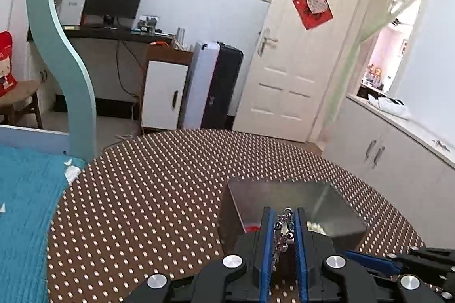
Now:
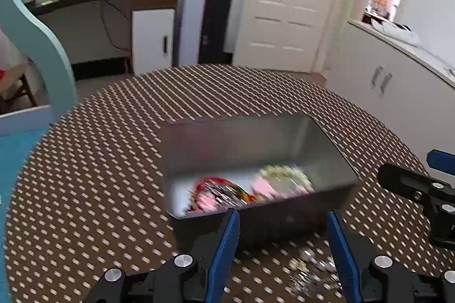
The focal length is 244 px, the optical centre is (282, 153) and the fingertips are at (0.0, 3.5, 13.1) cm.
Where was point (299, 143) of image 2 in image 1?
[318, 207]
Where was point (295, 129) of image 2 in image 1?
[315, 195]
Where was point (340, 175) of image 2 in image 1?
[350, 227]
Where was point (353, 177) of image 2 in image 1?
[363, 228]
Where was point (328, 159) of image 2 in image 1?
[341, 218]
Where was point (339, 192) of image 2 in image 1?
[351, 237]
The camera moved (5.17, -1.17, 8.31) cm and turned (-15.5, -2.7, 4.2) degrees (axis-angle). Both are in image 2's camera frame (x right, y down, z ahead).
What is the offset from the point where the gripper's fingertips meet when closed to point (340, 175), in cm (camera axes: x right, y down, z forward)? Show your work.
In image 1: (350, 227)
Lens distortion: too large to triangulate
Depth by eye ~ 21.0 cm
Right of the camera = (x - centre x) * depth / focal length = (340 - 282) * 21.0 / 244 = 5.0 cm
Down from the camera = (y - centre y) * depth / focal length = (175 - 153) * 21.0 / 244 = 1.9 cm
Offset = (right, down, depth) - fingertips = (5.0, 1.9, 21.0) - (0.0, 3.5, 13.1) = (5.0, -1.6, 7.9) cm
Would closing now pinch that exact spot? no
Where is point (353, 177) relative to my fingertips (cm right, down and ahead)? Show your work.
In image 1: (363, 228)
Lens distortion: too large to triangulate
Depth by eye ~ 19.4 cm
Right of the camera ~ 5.8 cm
Down from the camera ~ 2.0 cm
Offset = (right, down, depth) - fingertips = (5.8, 2.0, 19.4) - (0.0, 3.5, 13.1) = (5.8, -1.5, 6.3) cm
Would closing now pinch that exact spot? no
